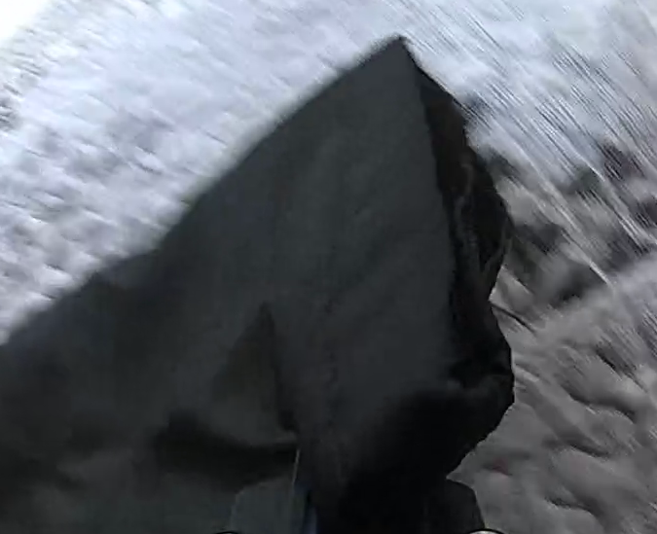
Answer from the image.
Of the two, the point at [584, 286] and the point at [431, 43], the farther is the point at [431, 43].
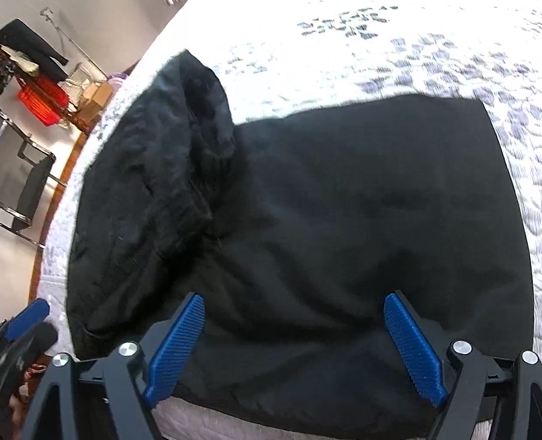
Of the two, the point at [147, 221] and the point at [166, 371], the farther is the point at [147, 221].
